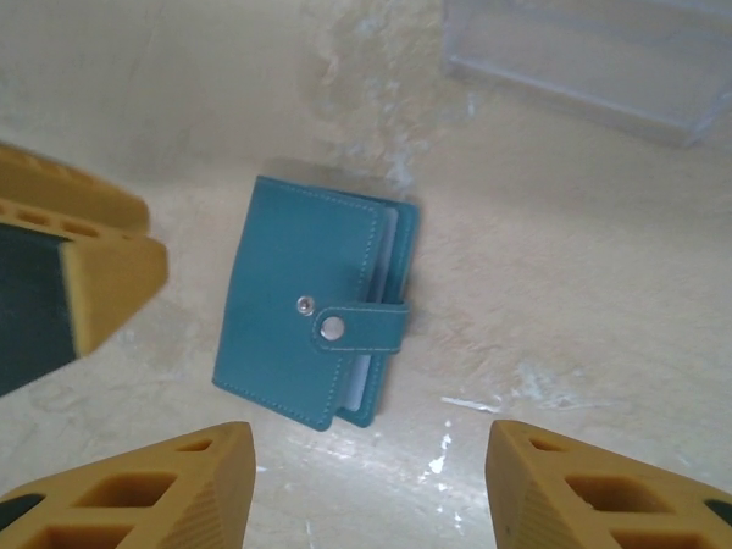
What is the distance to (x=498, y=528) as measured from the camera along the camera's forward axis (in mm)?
88

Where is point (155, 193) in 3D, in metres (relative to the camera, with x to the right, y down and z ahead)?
(-0.118, -0.046, 0.269)

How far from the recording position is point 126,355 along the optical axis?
27.9cm

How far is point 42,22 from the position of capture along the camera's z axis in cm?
29.5

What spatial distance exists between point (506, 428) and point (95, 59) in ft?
1.019

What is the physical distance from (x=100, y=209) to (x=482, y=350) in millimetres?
172

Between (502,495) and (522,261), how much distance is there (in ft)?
0.438

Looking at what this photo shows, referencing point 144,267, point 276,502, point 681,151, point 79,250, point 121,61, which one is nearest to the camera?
point 79,250

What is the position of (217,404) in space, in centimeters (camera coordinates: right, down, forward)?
(-8.0, 7.0, 25.8)

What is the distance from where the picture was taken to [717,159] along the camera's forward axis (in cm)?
17.8

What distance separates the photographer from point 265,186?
0.225 metres

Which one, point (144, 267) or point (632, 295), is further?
point (632, 295)

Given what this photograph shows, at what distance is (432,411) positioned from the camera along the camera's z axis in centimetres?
21.8

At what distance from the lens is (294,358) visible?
0.220 meters

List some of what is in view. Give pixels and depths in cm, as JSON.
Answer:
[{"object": "card holder", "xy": [305, 304], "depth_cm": 21.8}]

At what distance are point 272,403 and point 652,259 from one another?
0.173 meters

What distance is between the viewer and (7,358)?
12.8 centimetres

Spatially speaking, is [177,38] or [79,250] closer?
[79,250]
